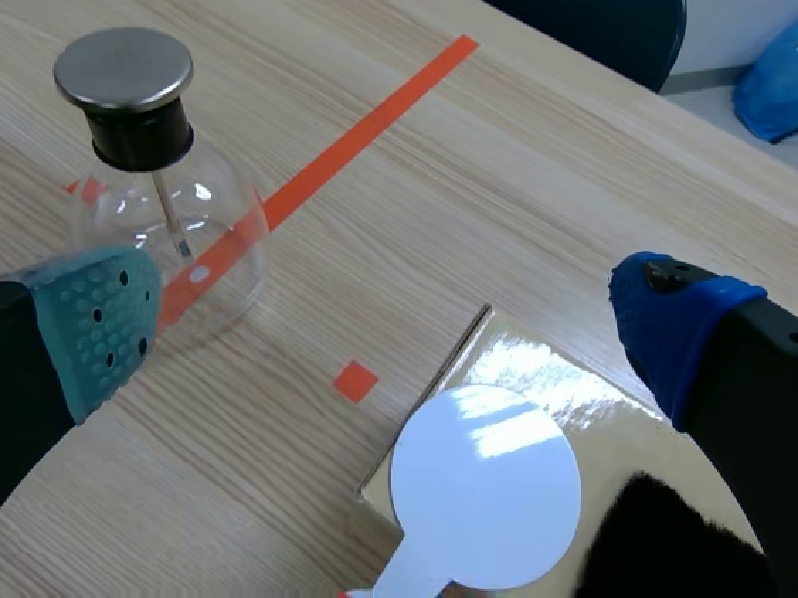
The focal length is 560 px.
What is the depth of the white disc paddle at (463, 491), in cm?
20.3
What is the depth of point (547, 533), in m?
0.19
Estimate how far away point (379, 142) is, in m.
0.42
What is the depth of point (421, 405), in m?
0.21
